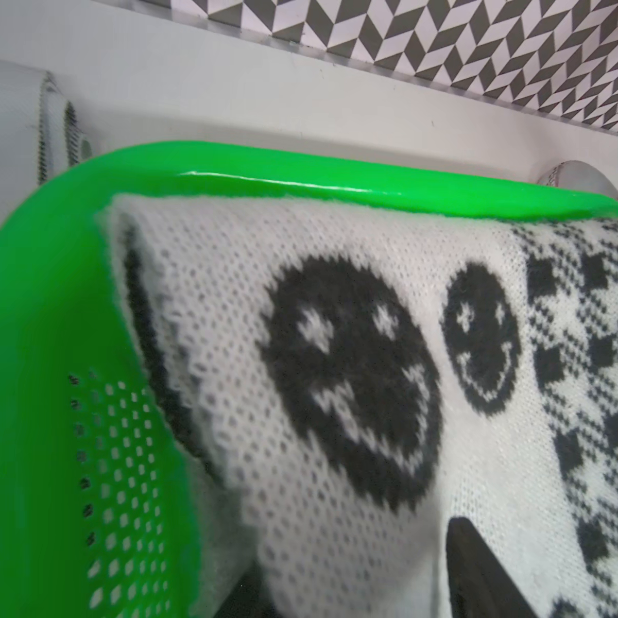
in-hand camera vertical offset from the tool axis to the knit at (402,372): 2.8 cm up.
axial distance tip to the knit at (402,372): 2.3 cm.
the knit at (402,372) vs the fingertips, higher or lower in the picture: Higher.
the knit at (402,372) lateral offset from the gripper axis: 1.8 cm right.
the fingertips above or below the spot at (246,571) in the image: Above.
